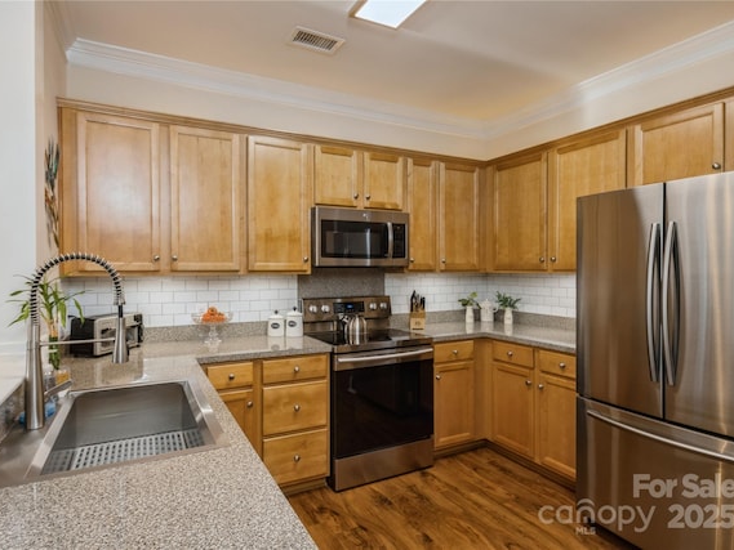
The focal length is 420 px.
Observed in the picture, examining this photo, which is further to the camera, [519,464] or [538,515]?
[519,464]

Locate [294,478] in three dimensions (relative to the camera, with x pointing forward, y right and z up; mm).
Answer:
(2583, -443, -1245)

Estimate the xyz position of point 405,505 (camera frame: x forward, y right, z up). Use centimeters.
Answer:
(254, 23, -137)

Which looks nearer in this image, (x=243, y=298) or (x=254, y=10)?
(x=254, y=10)

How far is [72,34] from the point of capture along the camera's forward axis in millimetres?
2397

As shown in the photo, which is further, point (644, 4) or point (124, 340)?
point (644, 4)

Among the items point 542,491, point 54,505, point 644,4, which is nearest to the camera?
point 54,505

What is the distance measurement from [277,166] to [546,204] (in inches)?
76.6

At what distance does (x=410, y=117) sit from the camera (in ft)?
12.1

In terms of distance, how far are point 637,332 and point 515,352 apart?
1063mm

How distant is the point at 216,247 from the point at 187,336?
0.67m

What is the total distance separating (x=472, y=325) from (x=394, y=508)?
1.67 m

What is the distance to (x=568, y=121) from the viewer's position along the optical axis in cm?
337

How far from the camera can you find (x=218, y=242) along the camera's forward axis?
2631 mm

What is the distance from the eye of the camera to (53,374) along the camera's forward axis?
152cm

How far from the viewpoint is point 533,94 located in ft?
11.2

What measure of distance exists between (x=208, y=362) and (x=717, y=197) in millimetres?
2520

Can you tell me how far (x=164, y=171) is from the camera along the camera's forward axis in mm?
2499

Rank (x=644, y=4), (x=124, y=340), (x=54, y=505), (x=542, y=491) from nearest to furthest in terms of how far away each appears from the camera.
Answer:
(x=54, y=505) → (x=124, y=340) → (x=644, y=4) → (x=542, y=491)

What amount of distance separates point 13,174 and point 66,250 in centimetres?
77

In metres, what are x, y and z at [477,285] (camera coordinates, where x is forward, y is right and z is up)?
(4.05, 1.04, -0.10)

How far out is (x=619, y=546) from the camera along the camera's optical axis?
2.19m

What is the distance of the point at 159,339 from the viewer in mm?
2729
